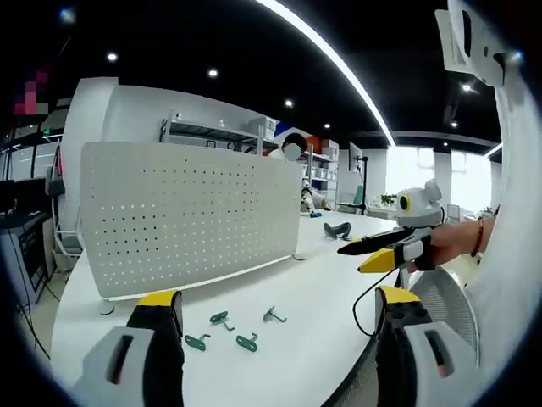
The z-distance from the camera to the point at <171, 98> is 211.3 cm.
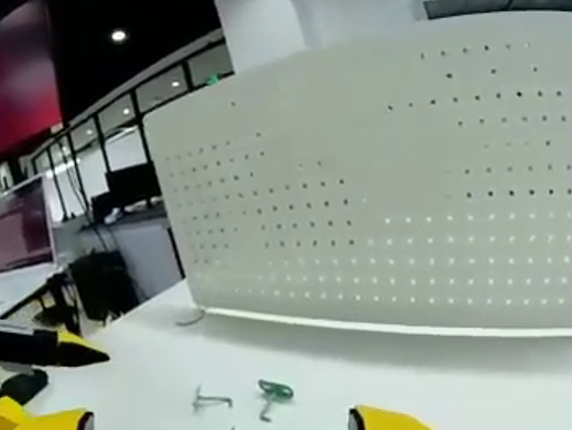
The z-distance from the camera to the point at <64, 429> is 6.8 cm.
